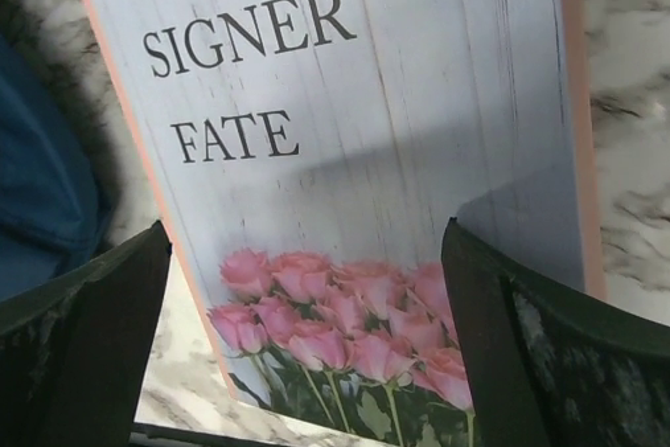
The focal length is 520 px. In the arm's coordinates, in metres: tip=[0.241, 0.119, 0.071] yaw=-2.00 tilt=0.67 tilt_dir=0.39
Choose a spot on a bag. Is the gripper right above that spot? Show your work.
Bag: at (36, 228)
Spot straight below the gripper: (340, 208)
Error right in the picture ~ -0.176 m
Error up in the picture ~ -0.056 m
Picture right, in the arm's axes = (cos(yaw), sin(yaw)) = (cos(-2.00), sin(-2.00)) = (-0.416, -0.909)
Picture up, in the arm's axes = (-sin(yaw), cos(yaw)) = (0.909, -0.416)
Move = error right * picture right + error up * picture up = -0.176 * (-0.416, -0.909) + (-0.056) * (0.909, -0.416) = (0.022, 0.183) m
New position = tip + move = (0.241, 0.119) + (0.022, 0.183) = (0.263, 0.302) m
Length of the move = sqrt(0.022**2 + 0.183**2) = 0.184 m
Lined up (within 0.02 m)? 0.184 >= 0.02, so no
